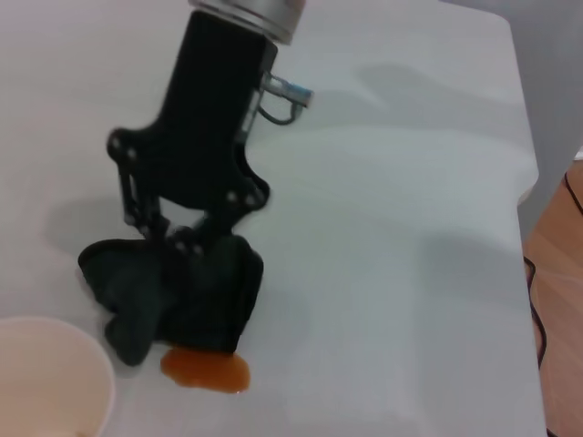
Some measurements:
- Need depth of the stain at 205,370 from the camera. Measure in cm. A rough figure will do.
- 31 cm
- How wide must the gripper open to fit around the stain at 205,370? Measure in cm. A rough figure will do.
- 2 cm
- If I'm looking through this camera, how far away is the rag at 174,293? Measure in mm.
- 304 mm
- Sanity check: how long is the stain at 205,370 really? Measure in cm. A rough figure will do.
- 5 cm
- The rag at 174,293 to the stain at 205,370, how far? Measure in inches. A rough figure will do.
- 2 in
